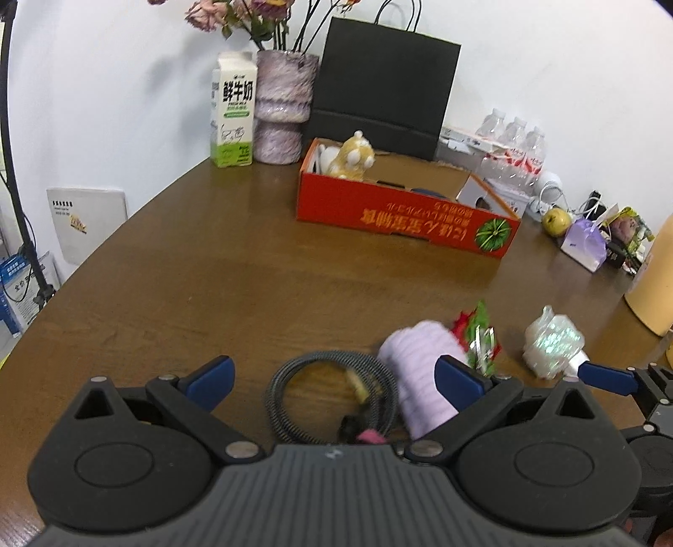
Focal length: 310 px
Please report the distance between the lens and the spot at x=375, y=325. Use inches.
11.3 inches
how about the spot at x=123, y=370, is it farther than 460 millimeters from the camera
No
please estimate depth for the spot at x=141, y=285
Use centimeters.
27.4 centimeters
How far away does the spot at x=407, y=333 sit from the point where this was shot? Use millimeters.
228 millimeters
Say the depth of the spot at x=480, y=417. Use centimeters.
7.1 centimeters
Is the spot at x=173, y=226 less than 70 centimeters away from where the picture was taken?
Yes
